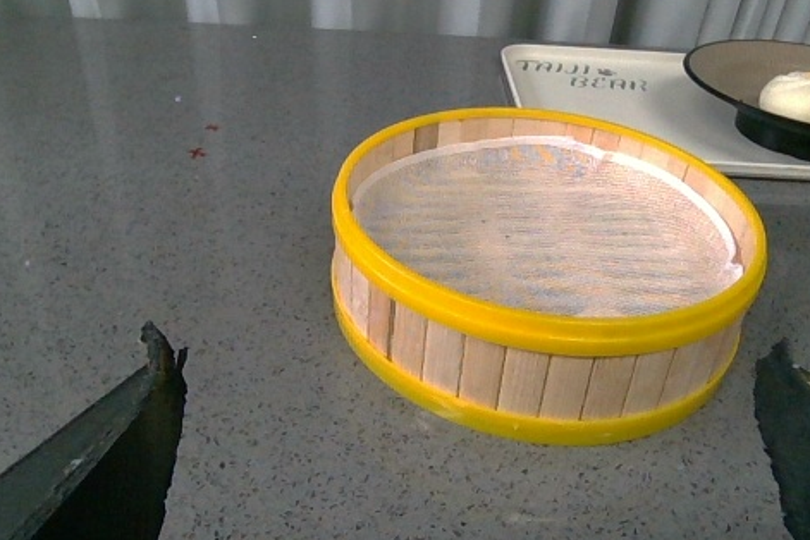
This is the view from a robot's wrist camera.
<question>Could you say which is larger in real life, the round yellow-rimmed wooden steamer basket located at (511, 372) or the cream-white bun?</question>
<answer>the round yellow-rimmed wooden steamer basket</answer>
<question>vertically in the picture, does the cream-white bun go down or up to reach the round yellow-rimmed wooden steamer basket located at (511, 372)?</question>
<answer>down</answer>
<question>To get to the cream-white bun, must the round yellow-rimmed wooden steamer basket located at (511, 372) move right or left in the picture?</question>
<answer>right</answer>
<question>Which way does the cream-white bun need to move relative to the camera to reach the round yellow-rimmed wooden steamer basket located at (511, 372), farther or closer?</question>
<answer>closer</answer>
